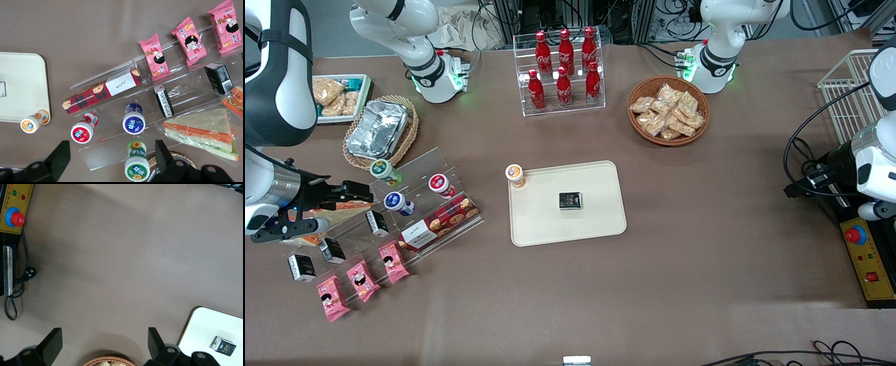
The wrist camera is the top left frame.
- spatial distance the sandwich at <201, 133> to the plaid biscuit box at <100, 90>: 258 millimeters
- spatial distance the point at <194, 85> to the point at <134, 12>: 304 millimeters
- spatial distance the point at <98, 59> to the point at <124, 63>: 88 millimeters
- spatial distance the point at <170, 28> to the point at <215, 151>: 354 millimeters
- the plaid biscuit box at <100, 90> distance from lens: 399 millimeters
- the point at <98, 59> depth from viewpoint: 490 millimeters
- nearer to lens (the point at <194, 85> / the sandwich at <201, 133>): The sandwich at <201, 133>
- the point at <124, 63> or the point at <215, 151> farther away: The point at <124, 63>
